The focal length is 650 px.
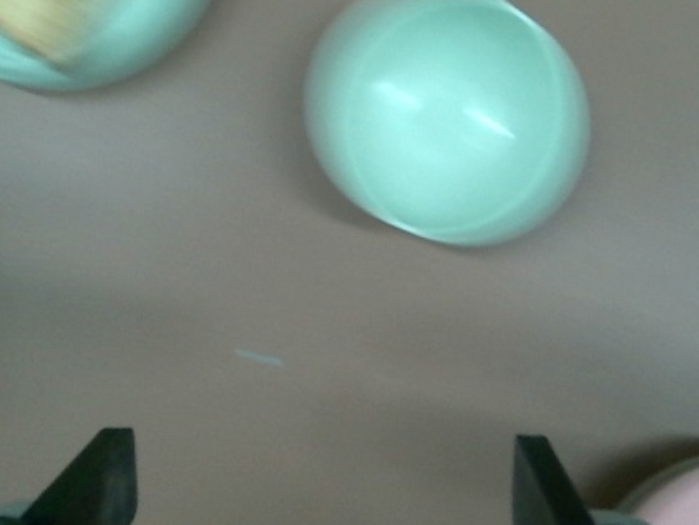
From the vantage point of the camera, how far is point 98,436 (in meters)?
0.146

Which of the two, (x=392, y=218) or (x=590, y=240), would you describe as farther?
(x=590, y=240)

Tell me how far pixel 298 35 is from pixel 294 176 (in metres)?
0.086

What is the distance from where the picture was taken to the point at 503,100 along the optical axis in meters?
0.372

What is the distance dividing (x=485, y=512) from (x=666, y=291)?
0.176 m

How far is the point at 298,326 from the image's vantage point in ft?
1.289

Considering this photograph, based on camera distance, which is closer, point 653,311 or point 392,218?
point 392,218

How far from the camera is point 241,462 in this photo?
39.5 centimetres

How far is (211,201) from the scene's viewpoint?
1.278 ft

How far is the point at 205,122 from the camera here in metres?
0.387

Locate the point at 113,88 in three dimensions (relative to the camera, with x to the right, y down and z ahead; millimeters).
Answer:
(-143, -105, 386)

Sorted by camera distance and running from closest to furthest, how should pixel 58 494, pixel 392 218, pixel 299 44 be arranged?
pixel 58 494
pixel 392 218
pixel 299 44

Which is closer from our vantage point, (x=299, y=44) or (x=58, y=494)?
(x=58, y=494)

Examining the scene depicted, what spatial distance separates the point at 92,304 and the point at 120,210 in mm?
59

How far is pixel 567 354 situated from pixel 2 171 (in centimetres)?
36.0

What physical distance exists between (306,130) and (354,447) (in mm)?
194

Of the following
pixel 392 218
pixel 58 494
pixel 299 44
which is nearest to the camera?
pixel 58 494

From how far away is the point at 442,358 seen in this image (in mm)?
395

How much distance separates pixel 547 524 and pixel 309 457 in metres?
0.288

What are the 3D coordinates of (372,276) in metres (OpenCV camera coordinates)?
(0.014, 0.008, 0.393)

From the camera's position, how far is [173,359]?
0.392 metres

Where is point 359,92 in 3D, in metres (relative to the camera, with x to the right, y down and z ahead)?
(0.006, -0.097, 0.362)

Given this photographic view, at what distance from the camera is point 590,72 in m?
0.388
